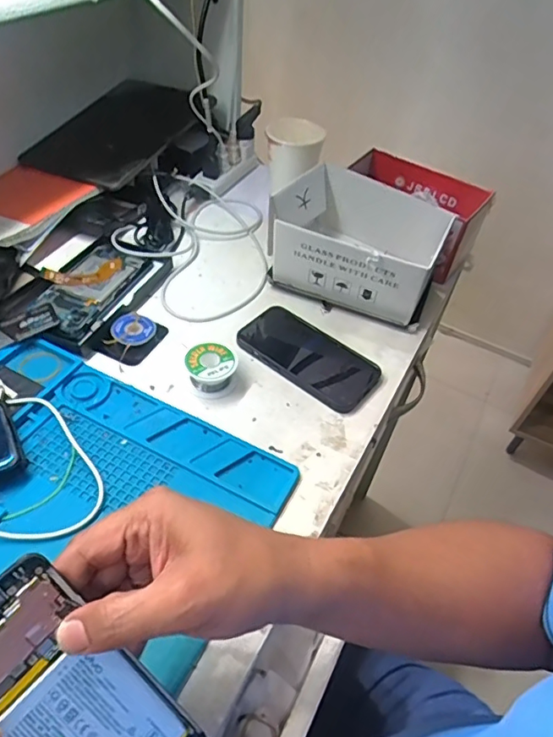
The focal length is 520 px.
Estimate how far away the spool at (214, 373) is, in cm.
52.1
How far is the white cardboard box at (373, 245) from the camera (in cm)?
61.9
